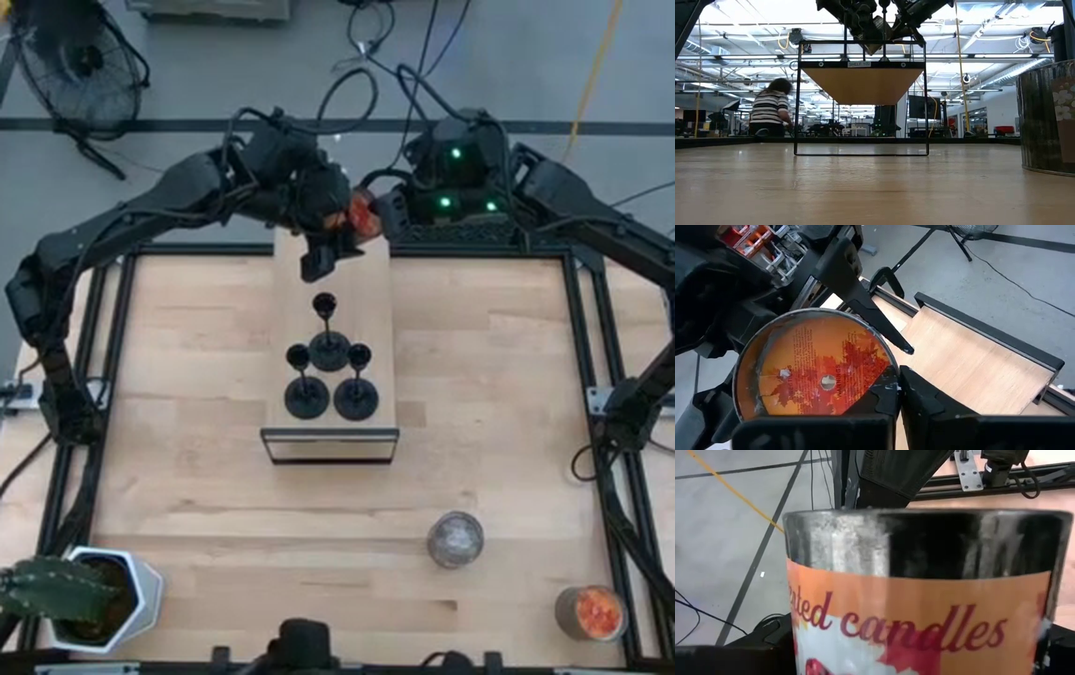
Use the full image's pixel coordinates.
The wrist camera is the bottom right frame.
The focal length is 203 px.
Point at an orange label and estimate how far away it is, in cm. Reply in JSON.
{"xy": [919, 607], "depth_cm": 4.2}
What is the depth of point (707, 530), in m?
2.103
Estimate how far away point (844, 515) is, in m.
0.043
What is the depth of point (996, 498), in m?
0.512
